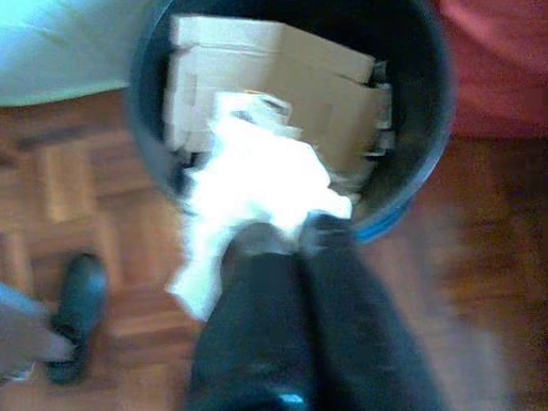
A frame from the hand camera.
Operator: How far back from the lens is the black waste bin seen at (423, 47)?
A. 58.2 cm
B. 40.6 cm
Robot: B
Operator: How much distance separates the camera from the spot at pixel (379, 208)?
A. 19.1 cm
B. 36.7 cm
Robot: B
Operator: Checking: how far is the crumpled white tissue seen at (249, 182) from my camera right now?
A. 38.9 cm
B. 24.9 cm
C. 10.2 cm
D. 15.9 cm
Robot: C
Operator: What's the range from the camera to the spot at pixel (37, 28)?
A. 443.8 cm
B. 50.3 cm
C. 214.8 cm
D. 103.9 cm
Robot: B
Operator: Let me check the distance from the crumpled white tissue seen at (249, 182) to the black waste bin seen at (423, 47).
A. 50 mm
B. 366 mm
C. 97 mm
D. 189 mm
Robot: B
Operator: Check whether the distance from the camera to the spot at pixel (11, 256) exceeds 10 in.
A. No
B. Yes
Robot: B
